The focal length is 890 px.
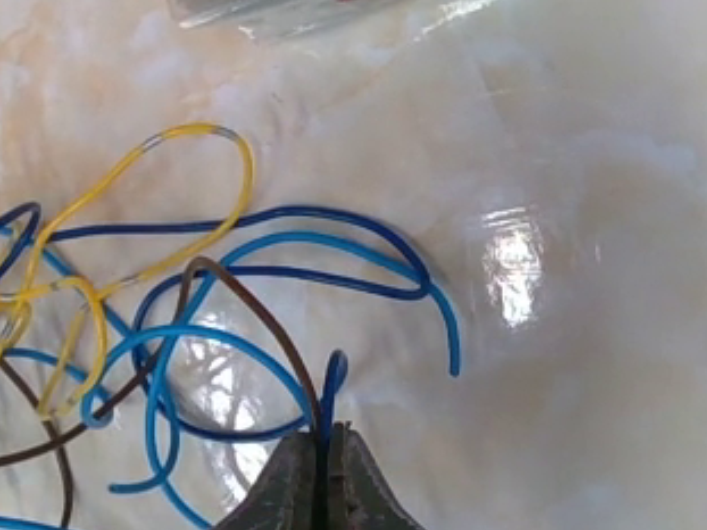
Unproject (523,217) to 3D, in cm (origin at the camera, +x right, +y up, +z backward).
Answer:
(3.0, 0.8, -15.6)

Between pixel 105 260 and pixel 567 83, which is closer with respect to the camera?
pixel 567 83

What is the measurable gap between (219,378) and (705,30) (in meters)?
0.110

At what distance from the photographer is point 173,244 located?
0.183 metres

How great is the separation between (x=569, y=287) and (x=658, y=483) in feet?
0.121

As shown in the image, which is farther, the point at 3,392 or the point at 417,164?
the point at 3,392

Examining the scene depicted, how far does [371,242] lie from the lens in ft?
0.548

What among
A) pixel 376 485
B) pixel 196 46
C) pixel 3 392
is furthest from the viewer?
pixel 3 392

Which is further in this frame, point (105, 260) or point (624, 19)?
point (105, 260)

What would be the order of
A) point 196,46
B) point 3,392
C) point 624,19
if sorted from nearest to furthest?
1. point 624,19
2. point 196,46
3. point 3,392

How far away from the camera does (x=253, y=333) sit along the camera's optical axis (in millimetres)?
178

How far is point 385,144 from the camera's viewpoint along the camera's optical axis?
165 millimetres

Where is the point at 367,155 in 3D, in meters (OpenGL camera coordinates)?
(0.003, 0.020, -0.166)

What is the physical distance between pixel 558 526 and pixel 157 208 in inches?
3.95

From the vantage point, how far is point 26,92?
0.194 meters

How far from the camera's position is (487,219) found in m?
0.159

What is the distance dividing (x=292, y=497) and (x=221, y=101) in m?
0.093

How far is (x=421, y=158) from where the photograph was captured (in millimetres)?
162

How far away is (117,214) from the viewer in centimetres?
18.7

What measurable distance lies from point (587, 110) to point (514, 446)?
60 mm

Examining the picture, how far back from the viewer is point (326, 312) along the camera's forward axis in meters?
0.172

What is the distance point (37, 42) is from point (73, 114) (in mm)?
18

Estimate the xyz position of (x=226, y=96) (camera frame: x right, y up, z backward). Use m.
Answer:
(-0.025, 0.033, -0.176)
